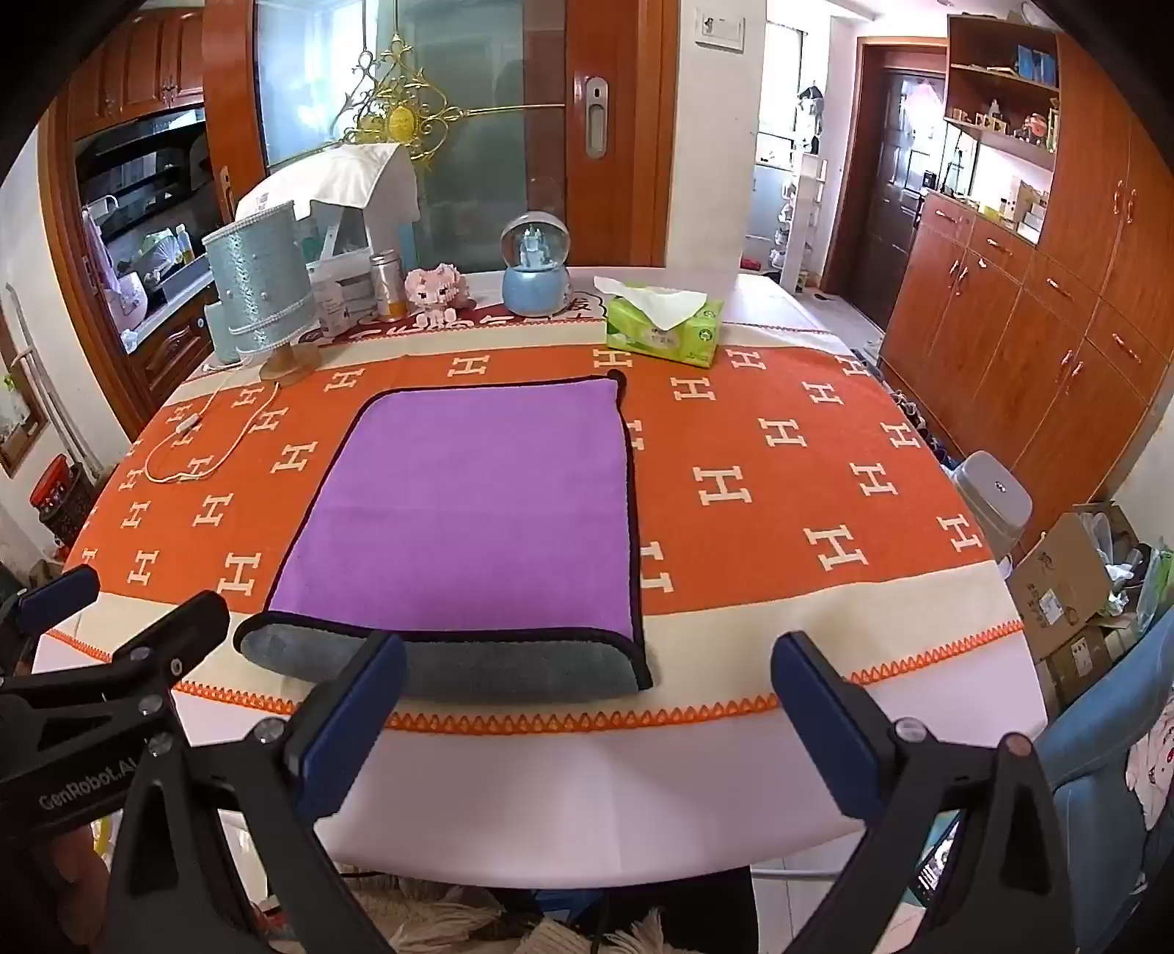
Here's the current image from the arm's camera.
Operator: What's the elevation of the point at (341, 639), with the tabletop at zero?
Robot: 2.1 centimetres
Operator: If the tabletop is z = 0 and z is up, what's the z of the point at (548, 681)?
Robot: 2.1 centimetres
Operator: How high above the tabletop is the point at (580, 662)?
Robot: 2.6 centimetres
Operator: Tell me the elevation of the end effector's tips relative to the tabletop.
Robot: 15.6 centimetres
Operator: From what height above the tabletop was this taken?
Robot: 27.7 centimetres
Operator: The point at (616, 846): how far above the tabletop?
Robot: 0.0 centimetres
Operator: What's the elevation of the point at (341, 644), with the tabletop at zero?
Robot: 2.2 centimetres
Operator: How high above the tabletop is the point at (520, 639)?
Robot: 2.3 centimetres
